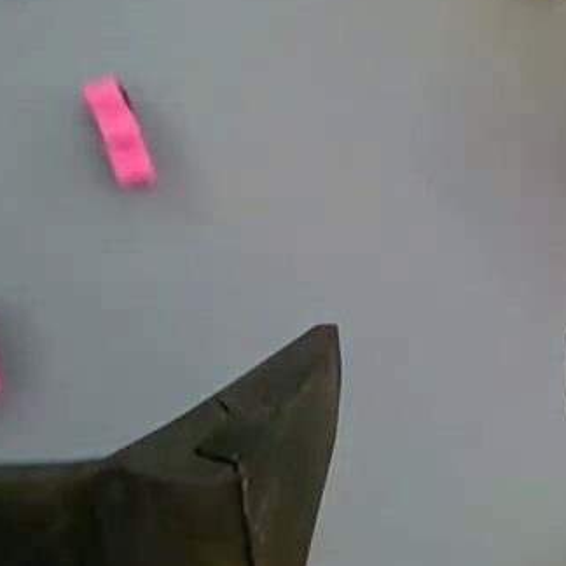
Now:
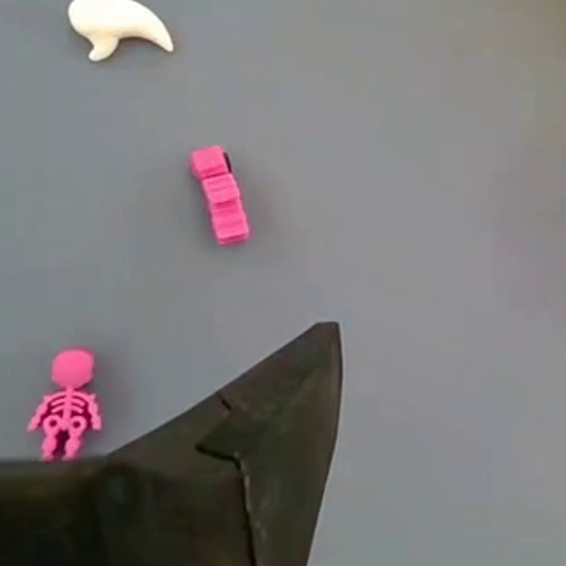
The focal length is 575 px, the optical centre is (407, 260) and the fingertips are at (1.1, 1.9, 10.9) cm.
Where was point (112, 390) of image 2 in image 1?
[6, 347]
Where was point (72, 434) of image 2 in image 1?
out of view
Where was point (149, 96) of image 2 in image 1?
[29, 26]
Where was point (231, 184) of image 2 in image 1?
[130, 120]
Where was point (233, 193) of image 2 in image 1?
[132, 130]
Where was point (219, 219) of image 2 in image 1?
[118, 159]
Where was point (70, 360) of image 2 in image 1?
out of view
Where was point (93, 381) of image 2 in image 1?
out of view
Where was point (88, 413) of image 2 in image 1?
out of view
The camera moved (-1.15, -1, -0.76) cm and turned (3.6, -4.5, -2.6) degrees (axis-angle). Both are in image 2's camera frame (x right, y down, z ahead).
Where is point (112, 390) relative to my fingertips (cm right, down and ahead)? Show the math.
In image 1: (6, 347)
Lens distortion: small
With the camera's turn undone = (6, 347) rotated by (-3.6, 4.5, 2.6) degrees = (62, 362)
Disparity in x = 62 - 112 = -50 px
Pixels from centre = 62 - 407 = -345 px
Depth = (focal length · move right - pixels from centre · move ahead) / disparity = (575 · (-1.15) - (-345) · (-0.76)) / (-50) = (-661.25 - 262.2) / (-50) = -923.45 / (-50) = 18.5 cm
Right of the camera = (x - centre x) · depth / focal length = (112 - 407) · 18.5 / 575 = -9.5 cm
Down from the camera = (y - centre y) · depth / focal length = (390 - 260) · 18.5 / 575 = 4.2 cm
Offset = (right, down, depth) - fingertips = (-9.5, 4.2, 18.5) - (1.1, 1.9, 10.9) = (-10.6, 2.3, 7.6) cm
Would the fingertips close on that exact spot? no
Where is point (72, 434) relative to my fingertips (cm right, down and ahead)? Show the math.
In image 1: out of view, so can't triangulate
Depth ≈ 16.7 cm
Right of the camera ≈ -9.9 cm
Down from the camera ≈ 5.1 cm
Offset = (right, down, depth) - fingertips = (-9.9, 5.1, 16.7) - (1.1, 1.9, 10.9) = (-11.0, 3.2, 5.8) cm
Would the fingertips close on that exact spot? no
